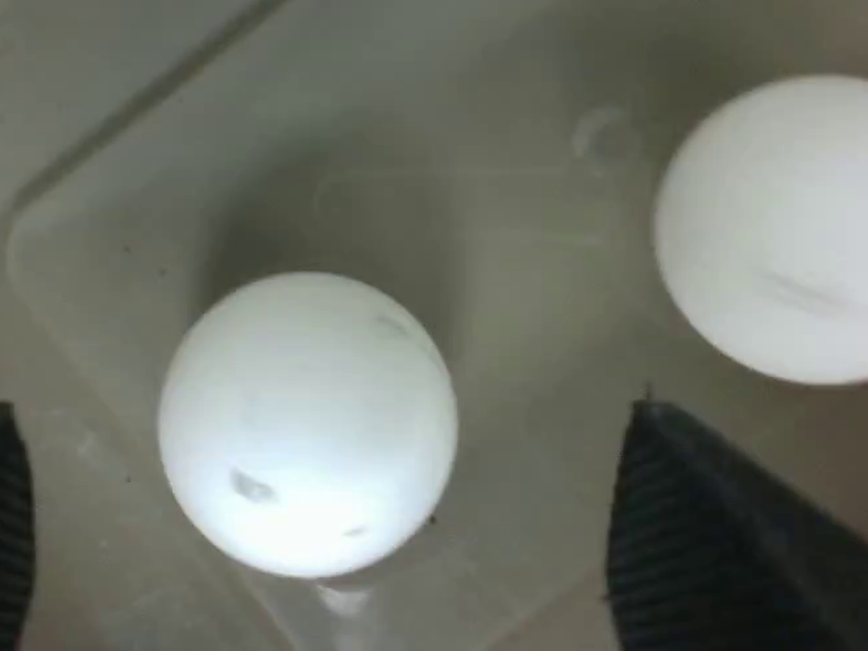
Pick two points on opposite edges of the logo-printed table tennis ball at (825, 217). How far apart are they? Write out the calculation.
Real size ≈ 3.5 cm
Edge pixels: (825, 77), (825, 384)
Apparent size = 384 - 77 = 307 px
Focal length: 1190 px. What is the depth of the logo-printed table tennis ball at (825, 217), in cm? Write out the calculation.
Depth = focal length * real size / apparent size = 1190 * 3.5 / 307 = 13.6 cm
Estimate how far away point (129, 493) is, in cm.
17.0
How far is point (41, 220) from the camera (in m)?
0.173
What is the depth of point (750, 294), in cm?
13.3
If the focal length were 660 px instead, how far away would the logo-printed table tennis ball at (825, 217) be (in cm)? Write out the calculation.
Depth = focal length * real size / apparent size = 660 * 3.5 / 307 = 7.5 cm
